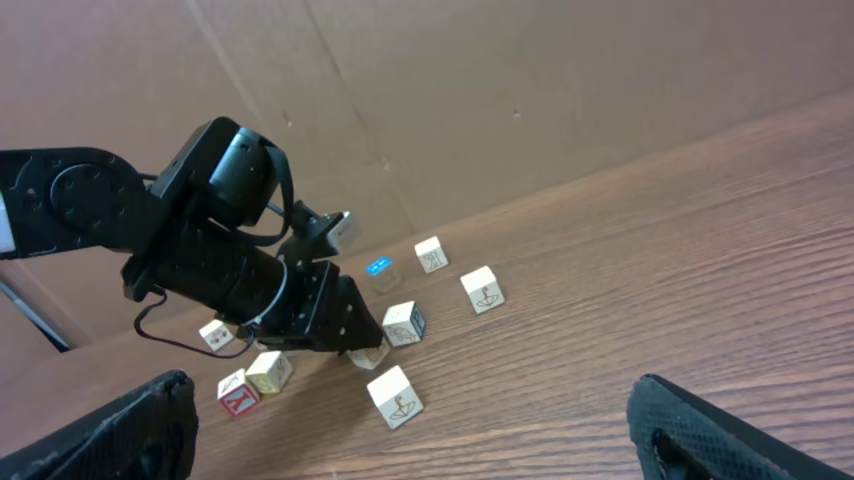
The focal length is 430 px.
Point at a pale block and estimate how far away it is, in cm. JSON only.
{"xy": [398, 404], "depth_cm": 33.3}
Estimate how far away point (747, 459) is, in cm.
6.3
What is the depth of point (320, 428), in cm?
37.5
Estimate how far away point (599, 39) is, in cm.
50.2
